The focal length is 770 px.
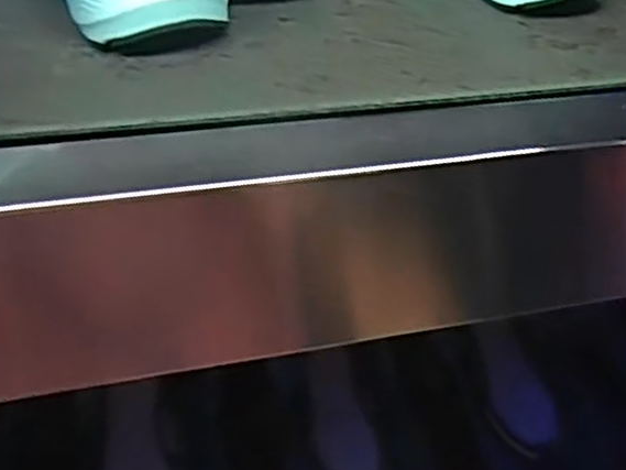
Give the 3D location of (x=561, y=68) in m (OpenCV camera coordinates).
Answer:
(0.126, -0.084, 0.384)

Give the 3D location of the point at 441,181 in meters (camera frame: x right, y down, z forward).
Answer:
(0.119, -0.049, 0.699)

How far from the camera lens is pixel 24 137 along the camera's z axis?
0.330 m

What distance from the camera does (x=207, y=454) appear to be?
730mm

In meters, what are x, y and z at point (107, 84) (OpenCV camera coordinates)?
(-0.088, -0.065, 0.363)

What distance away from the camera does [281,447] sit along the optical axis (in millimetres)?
738

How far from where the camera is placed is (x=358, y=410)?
752 mm

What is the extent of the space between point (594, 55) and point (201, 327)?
1.518ft

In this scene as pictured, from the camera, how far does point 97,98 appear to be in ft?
1.160

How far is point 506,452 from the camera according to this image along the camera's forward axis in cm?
74.3

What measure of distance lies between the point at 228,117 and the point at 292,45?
0.074 metres

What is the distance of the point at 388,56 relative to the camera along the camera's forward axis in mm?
393

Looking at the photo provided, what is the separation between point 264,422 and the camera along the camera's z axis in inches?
29.55

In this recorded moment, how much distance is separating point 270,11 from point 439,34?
0.303 feet

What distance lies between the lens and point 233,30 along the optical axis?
41.3 centimetres
